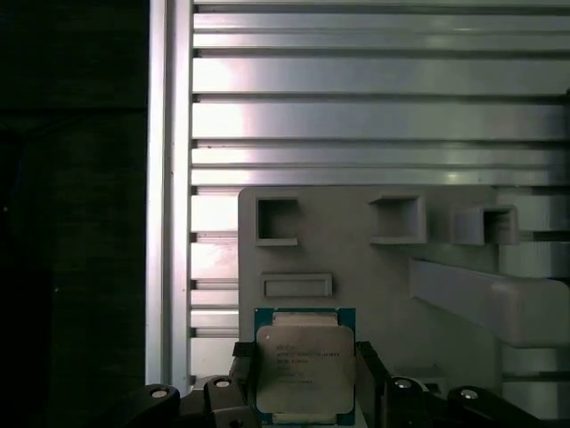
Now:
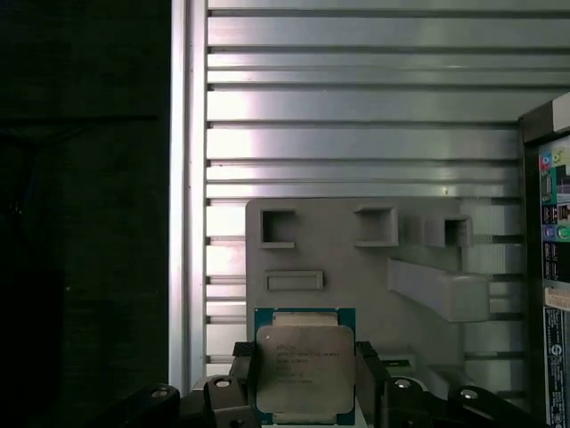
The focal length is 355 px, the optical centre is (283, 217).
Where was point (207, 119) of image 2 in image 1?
[192, 91]
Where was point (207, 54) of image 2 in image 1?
[193, 14]
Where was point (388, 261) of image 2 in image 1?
[410, 262]
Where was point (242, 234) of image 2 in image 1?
[234, 229]
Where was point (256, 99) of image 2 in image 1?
[251, 67]
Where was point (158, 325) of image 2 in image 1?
hidden
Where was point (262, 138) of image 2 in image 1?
[258, 114]
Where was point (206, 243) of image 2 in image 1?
[191, 240]
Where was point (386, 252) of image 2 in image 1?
[407, 251]
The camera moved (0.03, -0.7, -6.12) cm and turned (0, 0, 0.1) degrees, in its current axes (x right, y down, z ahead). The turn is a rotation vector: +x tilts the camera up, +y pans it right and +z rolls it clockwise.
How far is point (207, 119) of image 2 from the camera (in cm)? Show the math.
In image 1: (192, 91)
Lens distortion: small
Corrected for the turn = (192, 91) rotated by (0, 0, -0.1) degrees = (192, 91)
Shift in y = 91 - 119 = -28 px
Pixels from centre = 91 - 217 = -126 px
Depth = (focal length × move down - pixels from centre × move ahead) / shift = (355 × (-0.7) - (-126) × (-6.12)) / (-28) = (-248.5 - 771.12) / (-28) = -1019.62 / (-28) = 36.4 cm
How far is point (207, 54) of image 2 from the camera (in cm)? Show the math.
In image 1: (193, 14)
Lens distortion: small
Corrected for the turn = (193, 14) rotated by (0, 0, -0.1) degrees = (193, 14)
Shift in y = 14 - 54 = -40 px
Pixels from centre = 14 - 217 = -203 px
Depth = (focal length × move down - pixels from centre × move ahead) / shift = (355 × (-0.7) - (-203) × (-6.12)) / (-40) = (-248.5 - 1242.36) / (-40) = -1490.86 / (-40) = 37.3 cm
